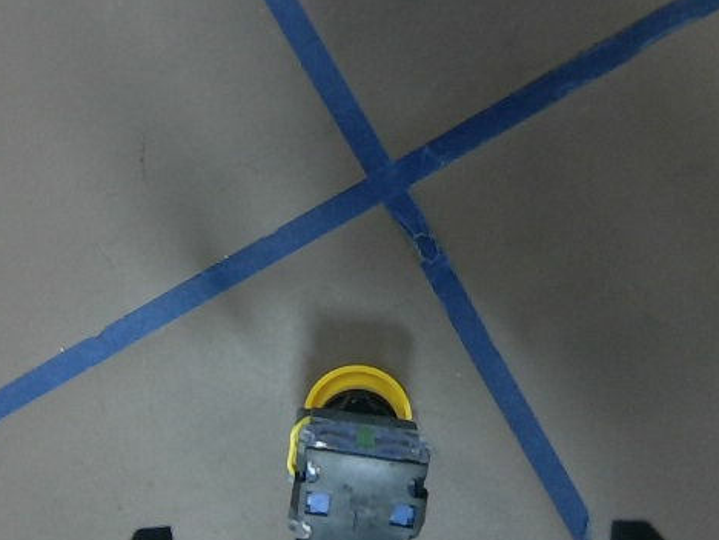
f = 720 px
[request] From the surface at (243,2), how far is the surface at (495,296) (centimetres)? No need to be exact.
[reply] about 13 cm
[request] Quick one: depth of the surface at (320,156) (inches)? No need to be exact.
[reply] about 10 in
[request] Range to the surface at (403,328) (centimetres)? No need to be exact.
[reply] about 25 cm
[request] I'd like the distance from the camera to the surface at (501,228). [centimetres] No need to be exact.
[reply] about 25 cm
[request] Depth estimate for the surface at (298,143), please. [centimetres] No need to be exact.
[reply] about 24 cm
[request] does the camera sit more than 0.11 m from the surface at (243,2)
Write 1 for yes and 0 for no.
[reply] 1
